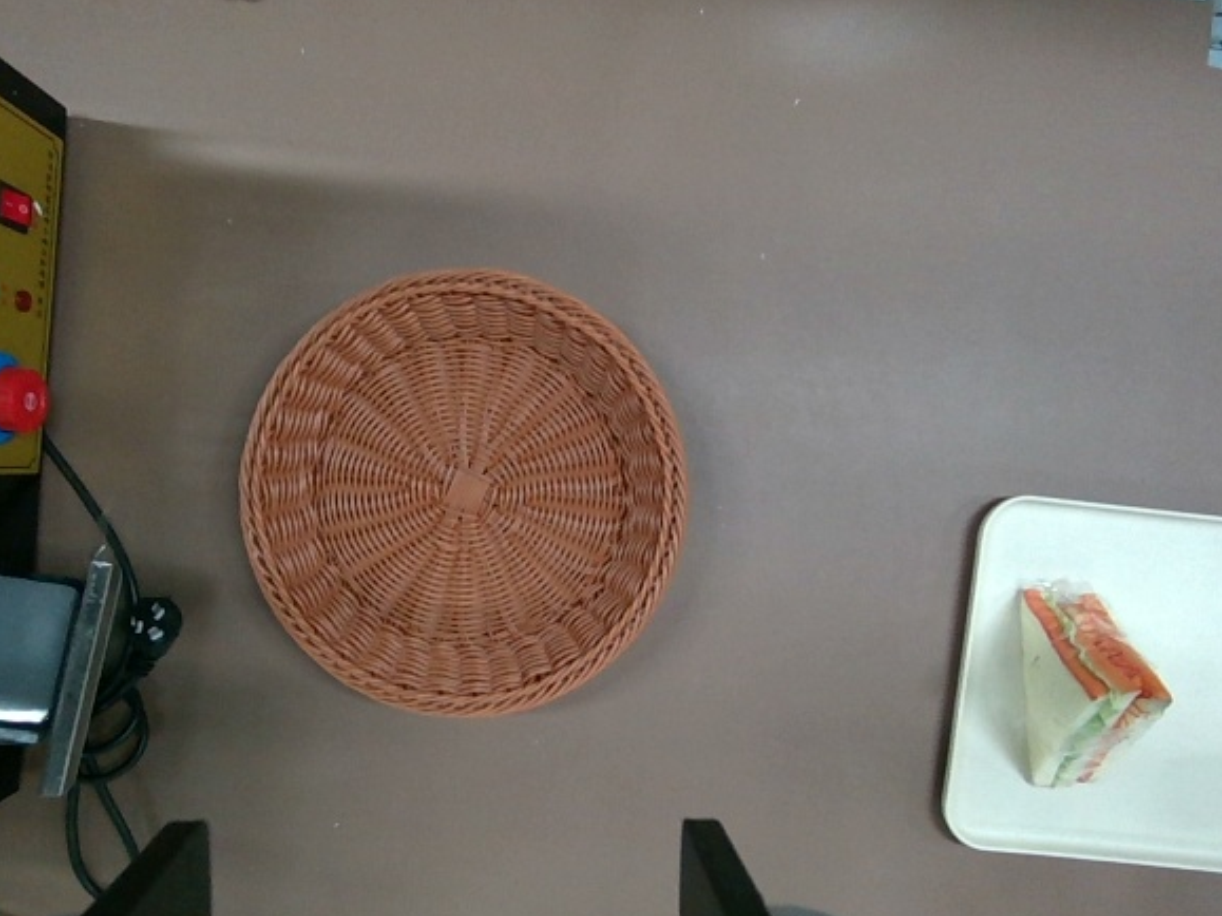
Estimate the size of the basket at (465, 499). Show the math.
Actual size: about 29.2 cm
Opposite edges: (464, 271), (464, 714)
Apparent size = 714 - 271 = 443 px
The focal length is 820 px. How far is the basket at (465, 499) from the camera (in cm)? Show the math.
Depth = focal length * actual size / apparent size = 820 * 29.2 / 443 = 54.0 cm
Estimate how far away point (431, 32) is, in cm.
57.7
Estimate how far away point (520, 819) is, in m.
0.599
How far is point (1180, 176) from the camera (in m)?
0.595
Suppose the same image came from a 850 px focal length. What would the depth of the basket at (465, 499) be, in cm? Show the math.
Depth = focal length * actual size / apparent size = 850 * 29.2 / 443 = 56.0 cm
